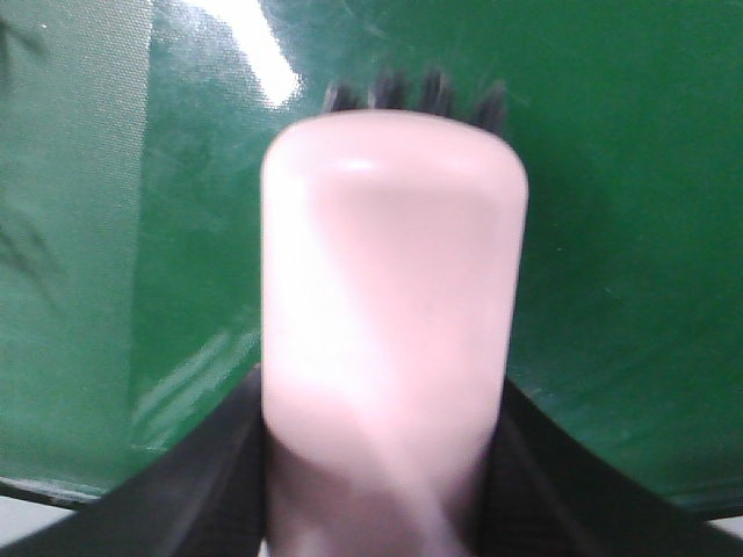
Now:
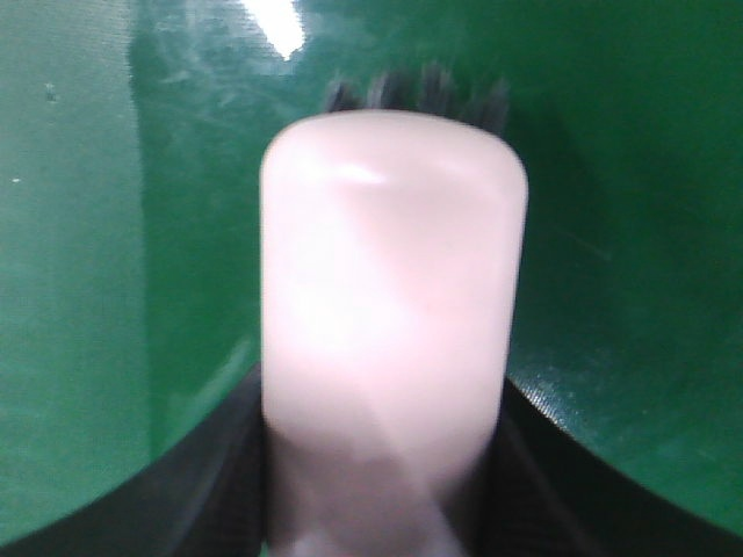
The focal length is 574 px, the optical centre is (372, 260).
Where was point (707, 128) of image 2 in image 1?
out of view
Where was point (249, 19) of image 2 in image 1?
out of view
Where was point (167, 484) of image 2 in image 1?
on the gripper
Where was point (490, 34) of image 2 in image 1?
out of view
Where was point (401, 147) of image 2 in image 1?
moved
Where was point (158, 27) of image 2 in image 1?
out of view
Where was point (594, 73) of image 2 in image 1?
out of view
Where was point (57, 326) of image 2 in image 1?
[63, 168]
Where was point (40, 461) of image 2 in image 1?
[31, 307]
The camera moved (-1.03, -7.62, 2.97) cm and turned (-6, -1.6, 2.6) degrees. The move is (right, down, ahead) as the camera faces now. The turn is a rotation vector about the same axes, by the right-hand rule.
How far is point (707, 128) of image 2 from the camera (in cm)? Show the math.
In image 1: out of view, so can't triangulate
Depth ≈ 14.6 cm
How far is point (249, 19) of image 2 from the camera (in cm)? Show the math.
In image 1: out of view, so can't triangulate
Depth ≈ 14.8 cm
